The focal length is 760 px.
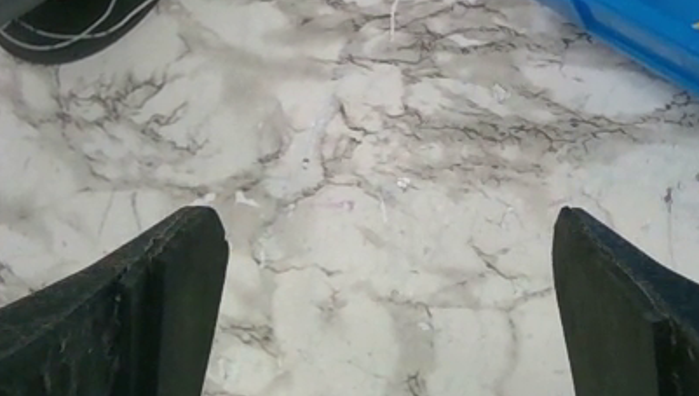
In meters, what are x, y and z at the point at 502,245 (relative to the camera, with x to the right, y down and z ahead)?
(0.075, 0.023, 0.369)

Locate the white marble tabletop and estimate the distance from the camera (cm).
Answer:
(401,107), 40.8 cm

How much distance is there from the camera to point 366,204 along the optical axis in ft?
1.330

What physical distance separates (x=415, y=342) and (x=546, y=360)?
6.5cm

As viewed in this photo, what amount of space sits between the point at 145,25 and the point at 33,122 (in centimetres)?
10.4

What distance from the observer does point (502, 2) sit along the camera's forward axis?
39.4cm

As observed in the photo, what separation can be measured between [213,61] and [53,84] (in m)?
0.132

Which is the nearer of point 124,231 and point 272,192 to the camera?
point 272,192

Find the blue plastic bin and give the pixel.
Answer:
(645, 2)

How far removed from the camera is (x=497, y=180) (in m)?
0.376

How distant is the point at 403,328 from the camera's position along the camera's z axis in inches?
15.10

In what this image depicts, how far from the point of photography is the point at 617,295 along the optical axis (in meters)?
0.100

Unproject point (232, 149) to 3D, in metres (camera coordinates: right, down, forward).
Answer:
(-0.068, -0.029, 0.451)

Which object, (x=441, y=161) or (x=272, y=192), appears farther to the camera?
(x=272, y=192)

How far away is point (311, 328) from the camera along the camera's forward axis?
1.332ft

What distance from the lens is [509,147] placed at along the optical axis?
0.377 m

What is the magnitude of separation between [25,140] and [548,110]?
1.165 feet

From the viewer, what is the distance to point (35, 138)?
1.721 feet

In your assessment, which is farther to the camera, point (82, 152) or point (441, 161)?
point (82, 152)
